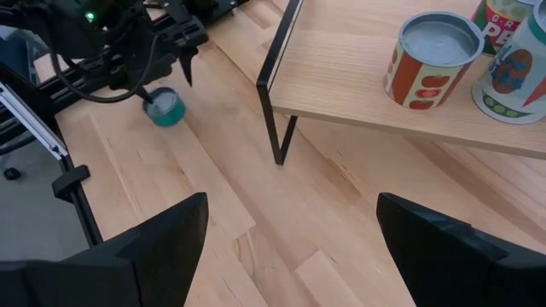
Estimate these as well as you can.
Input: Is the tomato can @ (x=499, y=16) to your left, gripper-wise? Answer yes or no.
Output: No.
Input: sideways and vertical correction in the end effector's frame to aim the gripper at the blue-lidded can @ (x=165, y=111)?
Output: Left: 7.3 inches and down: 1.5 inches.
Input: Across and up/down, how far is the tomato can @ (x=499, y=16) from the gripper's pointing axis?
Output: Right: 7.8 inches and up: 3.4 inches.
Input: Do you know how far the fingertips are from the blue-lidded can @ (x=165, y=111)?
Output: About 15.9 inches.
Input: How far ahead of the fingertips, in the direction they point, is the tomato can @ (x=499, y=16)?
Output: About 7.2 inches.
